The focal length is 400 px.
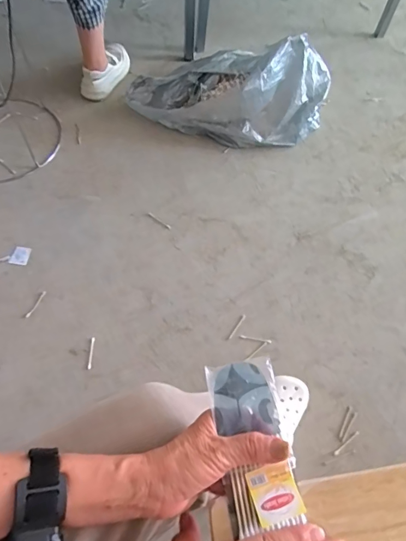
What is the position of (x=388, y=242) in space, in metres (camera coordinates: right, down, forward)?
(0.510, -0.076, 1.107)

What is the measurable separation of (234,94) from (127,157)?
36.4 cm

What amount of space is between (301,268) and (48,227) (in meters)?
0.68

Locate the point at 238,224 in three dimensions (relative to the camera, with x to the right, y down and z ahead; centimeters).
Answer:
(9.9, -12.6, 111.5)

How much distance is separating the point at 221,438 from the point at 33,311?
74.0cm

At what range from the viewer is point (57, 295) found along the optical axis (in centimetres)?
98.1

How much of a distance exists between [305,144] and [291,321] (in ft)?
1.91

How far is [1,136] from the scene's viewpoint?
3.985ft

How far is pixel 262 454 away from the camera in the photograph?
1.114ft

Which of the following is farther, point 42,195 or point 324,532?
point 42,195

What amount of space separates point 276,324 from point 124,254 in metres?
0.42

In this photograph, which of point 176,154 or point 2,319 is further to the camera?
point 176,154

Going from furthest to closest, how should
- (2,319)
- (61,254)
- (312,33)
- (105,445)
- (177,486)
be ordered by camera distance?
(312,33) → (61,254) → (2,319) → (105,445) → (177,486)

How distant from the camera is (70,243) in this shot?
1047mm

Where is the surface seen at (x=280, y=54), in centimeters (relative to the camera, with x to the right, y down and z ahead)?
(20.9, -58.6, 109.3)

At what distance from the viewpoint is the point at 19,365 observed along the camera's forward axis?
0.90 meters

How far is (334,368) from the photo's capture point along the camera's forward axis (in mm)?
934

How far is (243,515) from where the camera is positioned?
1.104ft

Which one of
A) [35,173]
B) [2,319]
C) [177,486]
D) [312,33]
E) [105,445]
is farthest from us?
[312,33]

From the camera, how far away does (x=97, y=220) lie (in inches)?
42.77

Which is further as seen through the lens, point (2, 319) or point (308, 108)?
point (308, 108)

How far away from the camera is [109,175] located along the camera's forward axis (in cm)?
117.6

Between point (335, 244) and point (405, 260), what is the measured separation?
0.18 meters
